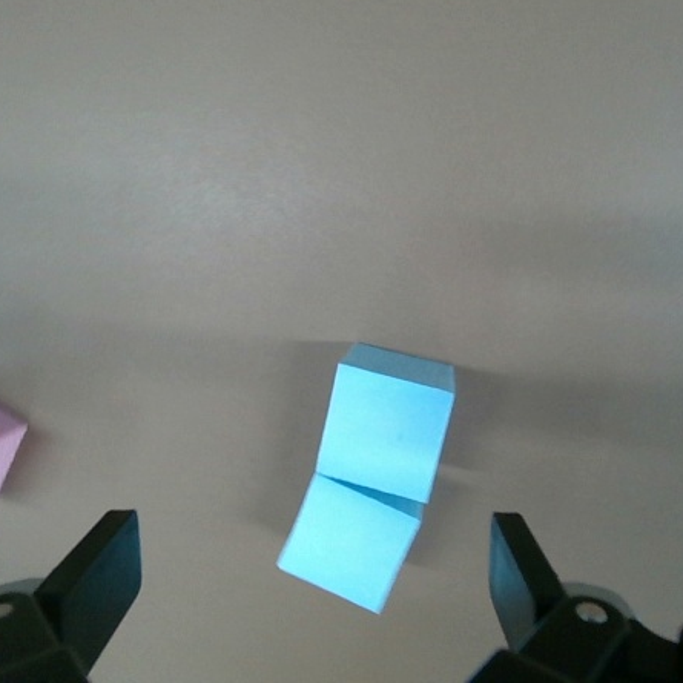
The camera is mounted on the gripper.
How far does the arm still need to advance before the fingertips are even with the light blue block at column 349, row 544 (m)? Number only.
0.144
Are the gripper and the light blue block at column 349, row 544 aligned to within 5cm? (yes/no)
No
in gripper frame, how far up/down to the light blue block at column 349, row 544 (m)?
down: 0.068
